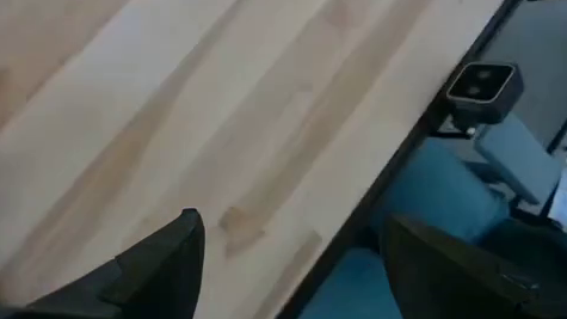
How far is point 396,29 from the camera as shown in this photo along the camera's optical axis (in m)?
0.315

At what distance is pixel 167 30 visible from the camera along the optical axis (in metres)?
0.222

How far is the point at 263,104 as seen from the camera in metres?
0.266

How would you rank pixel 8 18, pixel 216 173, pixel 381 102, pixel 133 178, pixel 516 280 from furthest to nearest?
1. pixel 381 102
2. pixel 216 173
3. pixel 133 178
4. pixel 8 18
5. pixel 516 280

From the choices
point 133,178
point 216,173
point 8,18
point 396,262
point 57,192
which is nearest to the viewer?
point 396,262

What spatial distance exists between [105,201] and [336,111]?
175mm

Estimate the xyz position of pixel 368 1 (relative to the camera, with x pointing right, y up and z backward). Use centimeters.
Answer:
(6.3, 11.9, -29.5)

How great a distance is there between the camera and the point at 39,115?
0.197 m

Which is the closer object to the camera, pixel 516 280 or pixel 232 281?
pixel 516 280

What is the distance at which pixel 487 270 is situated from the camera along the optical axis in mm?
72

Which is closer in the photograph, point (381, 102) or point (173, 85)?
point (173, 85)

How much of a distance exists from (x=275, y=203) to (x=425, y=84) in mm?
173

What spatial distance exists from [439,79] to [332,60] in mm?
123

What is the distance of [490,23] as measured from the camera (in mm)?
371

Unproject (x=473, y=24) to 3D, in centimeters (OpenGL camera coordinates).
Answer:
(17.3, 12.3, -36.2)

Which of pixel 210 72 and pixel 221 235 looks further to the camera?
pixel 221 235

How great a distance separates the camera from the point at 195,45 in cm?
23.3

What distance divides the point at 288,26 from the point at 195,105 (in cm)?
8.5

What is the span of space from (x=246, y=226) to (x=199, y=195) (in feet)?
0.147

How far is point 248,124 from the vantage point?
263 mm

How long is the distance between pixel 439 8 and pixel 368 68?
92 mm

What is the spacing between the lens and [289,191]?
11.52 inches

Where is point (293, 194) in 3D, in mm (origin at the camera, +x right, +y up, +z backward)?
(7, -26, -295)
